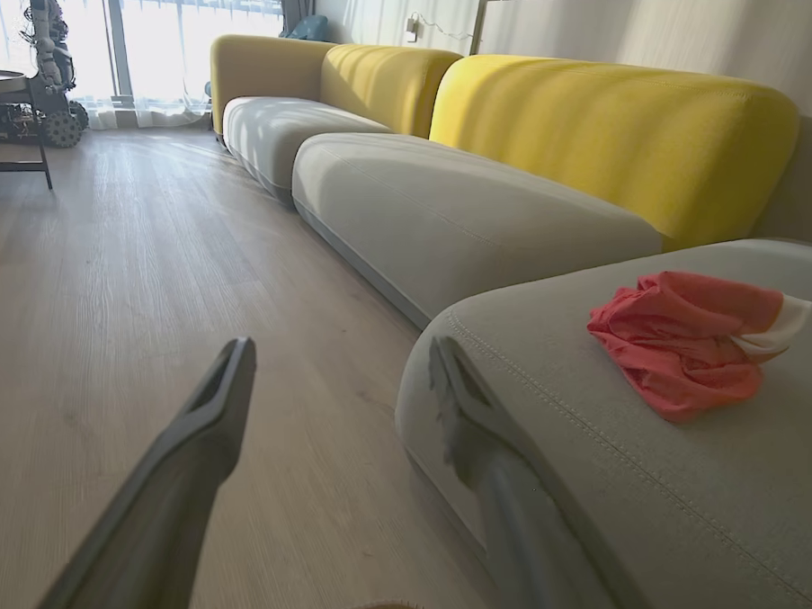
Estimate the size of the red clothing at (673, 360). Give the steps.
Real size ≈ 14.4 cm
Endpoints: (661, 415), (694, 273)
Apparent size = √((694 − 661)² + (415 − 273)²) = 146 px
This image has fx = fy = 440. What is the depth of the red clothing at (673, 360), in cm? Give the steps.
Depth = focal length × real size / apparent size = 440 × 14.4 / 146 = 43.4 cm
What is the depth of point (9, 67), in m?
2.658
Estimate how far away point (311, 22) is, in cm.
318.1
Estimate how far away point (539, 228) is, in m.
0.886
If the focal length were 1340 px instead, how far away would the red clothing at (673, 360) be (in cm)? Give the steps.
Depth = focal length × real size / apparent size = 1340 × 14.4 / 146 = 132.2 cm
